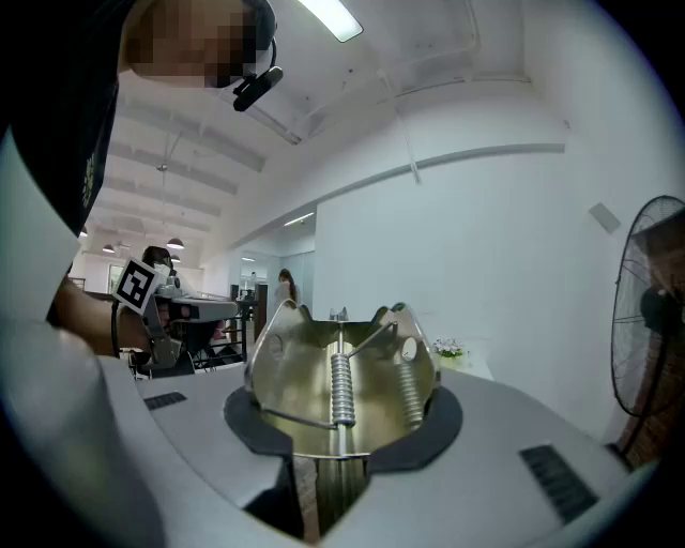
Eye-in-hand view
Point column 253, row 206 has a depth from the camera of 2.68 meters.
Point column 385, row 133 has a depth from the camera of 1.23 meters.
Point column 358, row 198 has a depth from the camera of 1.39 meters.
